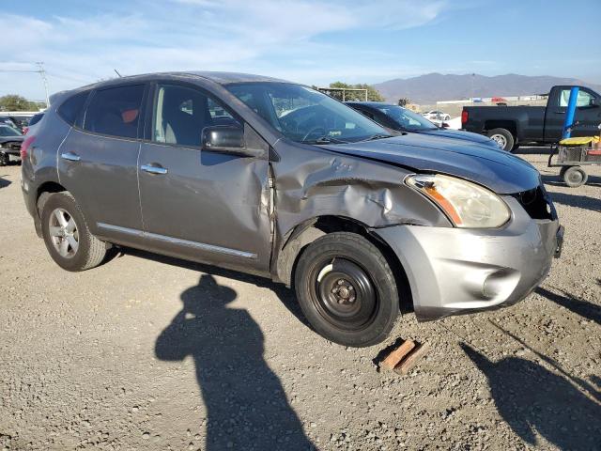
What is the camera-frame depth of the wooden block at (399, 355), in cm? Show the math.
Opposite edges: (381, 371), (413, 340)
Physical size parallel to the image plane: about 28.4 cm
Size in pixels = sqrt((413 - 381)^2 + (371 - 340)^2) = 45 px
Focal length: about 450 px
Depth = focal length * physical size / size in pixels = 450 * 28.4 / 45 = 284.0 cm
